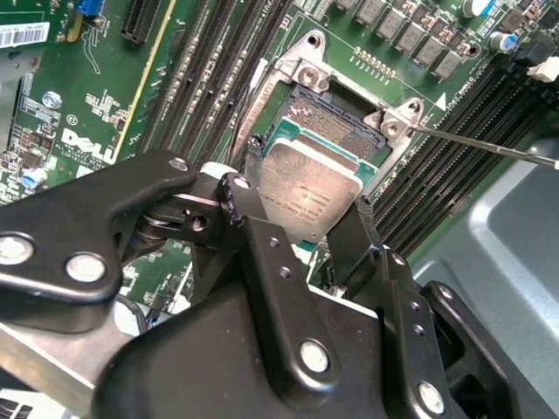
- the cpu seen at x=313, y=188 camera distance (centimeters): 14
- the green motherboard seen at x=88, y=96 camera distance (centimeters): 16
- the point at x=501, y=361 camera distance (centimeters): 9
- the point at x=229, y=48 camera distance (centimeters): 15
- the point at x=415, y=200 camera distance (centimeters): 18
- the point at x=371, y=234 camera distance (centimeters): 13
